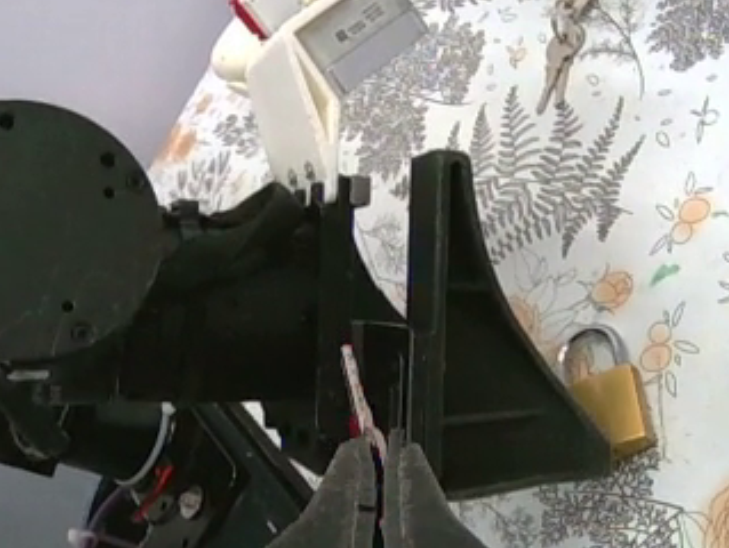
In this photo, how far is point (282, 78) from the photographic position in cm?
28.3

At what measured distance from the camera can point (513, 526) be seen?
0.346 meters

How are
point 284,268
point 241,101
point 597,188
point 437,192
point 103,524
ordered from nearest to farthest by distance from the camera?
point 437,192 < point 284,268 < point 597,188 < point 103,524 < point 241,101

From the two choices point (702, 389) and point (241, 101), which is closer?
point (702, 389)

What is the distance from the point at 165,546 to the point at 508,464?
1.028 ft

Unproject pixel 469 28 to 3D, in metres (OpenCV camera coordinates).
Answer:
(0.059, -0.136, 0.510)

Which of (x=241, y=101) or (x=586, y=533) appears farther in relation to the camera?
(x=241, y=101)

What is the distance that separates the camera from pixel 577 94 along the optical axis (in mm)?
423

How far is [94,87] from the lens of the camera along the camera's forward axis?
78.1cm

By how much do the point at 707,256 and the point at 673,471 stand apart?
3.25 inches

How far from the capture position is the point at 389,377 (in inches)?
10.14

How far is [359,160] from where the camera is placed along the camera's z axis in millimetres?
538

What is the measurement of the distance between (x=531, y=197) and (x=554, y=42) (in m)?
0.086

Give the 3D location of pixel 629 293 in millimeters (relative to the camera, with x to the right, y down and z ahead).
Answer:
(105, 8, 353)

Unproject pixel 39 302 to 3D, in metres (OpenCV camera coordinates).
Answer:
(-0.067, 0.006, 0.187)

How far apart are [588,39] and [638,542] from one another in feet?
0.794

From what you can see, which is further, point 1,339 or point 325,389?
point 325,389

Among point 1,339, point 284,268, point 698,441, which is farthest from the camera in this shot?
point 698,441

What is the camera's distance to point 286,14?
0.300 metres

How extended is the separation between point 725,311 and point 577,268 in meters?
0.074

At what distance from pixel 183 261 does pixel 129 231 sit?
0.065 m

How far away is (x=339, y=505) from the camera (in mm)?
112

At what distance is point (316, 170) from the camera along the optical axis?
0.274m
